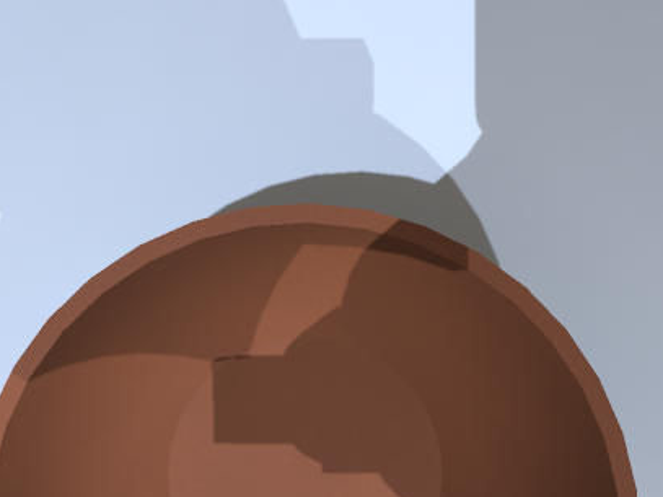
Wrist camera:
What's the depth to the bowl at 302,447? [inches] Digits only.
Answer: 5.4
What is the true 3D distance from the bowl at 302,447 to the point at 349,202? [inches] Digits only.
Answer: 2.0
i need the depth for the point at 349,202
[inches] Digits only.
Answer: 5.6
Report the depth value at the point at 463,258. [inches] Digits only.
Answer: 4.2
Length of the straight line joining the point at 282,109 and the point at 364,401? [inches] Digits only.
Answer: 2.4
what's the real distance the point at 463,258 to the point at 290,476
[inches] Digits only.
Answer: 2.4
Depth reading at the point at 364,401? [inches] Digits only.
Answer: 5.4
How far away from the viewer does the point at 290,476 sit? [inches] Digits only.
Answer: 5.4
